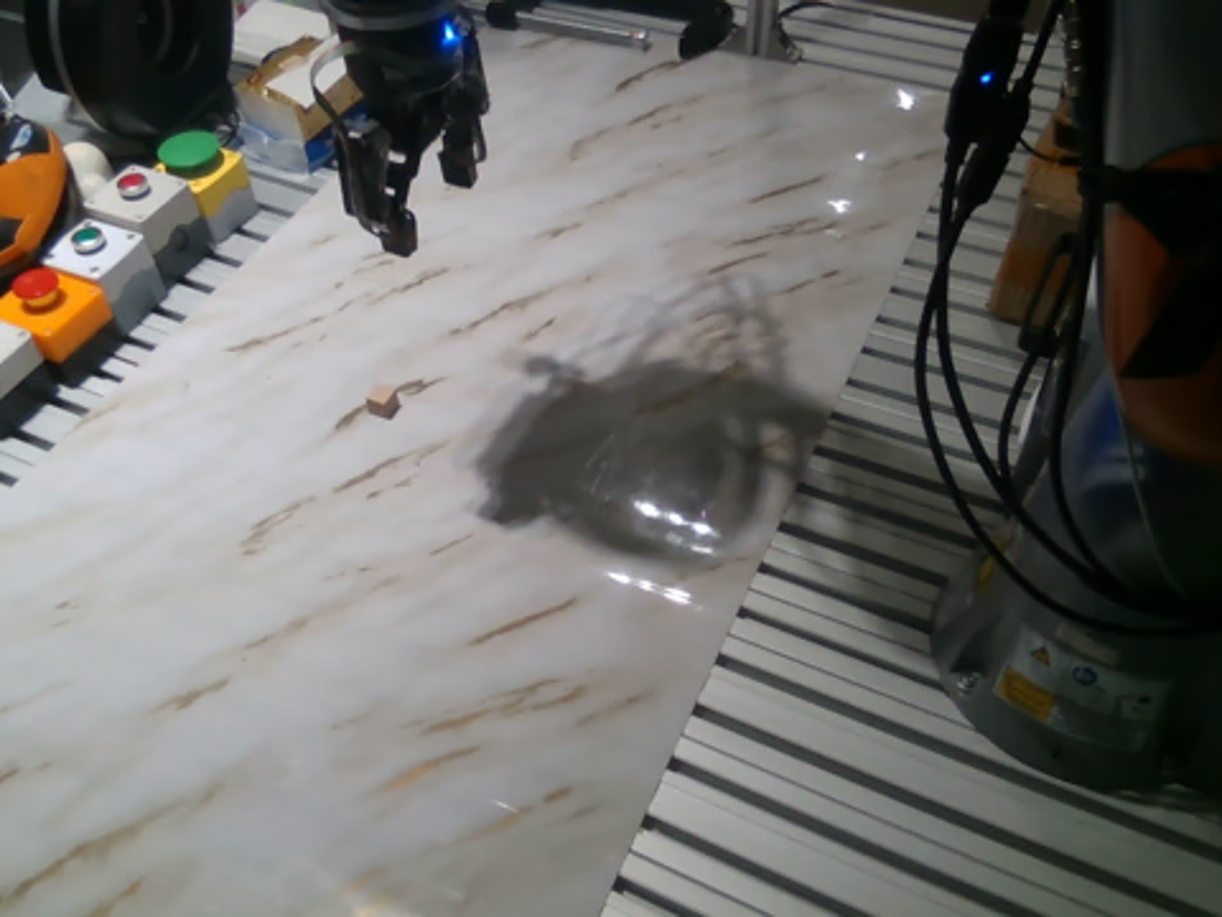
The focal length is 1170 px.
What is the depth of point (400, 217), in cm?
79.2
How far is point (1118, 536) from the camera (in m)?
0.665
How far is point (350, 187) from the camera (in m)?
0.760
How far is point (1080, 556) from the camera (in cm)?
67.6
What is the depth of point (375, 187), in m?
0.751
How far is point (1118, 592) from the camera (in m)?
0.667
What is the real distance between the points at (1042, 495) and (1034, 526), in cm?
1.9
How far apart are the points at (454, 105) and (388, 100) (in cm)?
7.0
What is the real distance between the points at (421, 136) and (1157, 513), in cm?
50.5
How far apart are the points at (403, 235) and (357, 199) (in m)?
0.044
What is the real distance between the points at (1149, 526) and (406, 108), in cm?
51.7
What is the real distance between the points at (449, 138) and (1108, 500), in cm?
50.5
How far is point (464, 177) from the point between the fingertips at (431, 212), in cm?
4.3
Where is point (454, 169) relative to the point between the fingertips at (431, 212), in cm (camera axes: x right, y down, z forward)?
1.4, -3.6, 1.9
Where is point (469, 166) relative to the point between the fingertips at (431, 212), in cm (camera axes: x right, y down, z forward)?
2.7, -3.6, 1.0
